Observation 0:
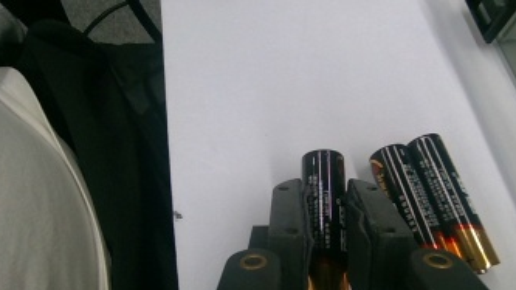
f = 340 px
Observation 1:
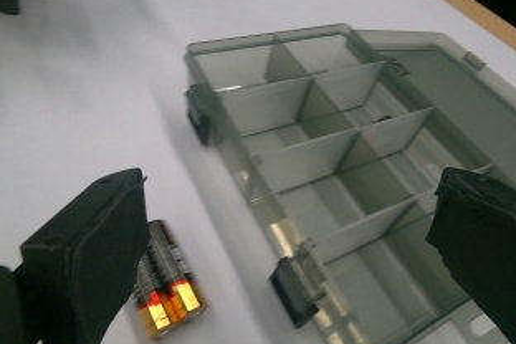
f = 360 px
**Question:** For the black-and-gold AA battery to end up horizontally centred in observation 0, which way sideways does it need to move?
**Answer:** Left.

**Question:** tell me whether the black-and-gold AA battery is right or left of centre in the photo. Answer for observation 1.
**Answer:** Left.

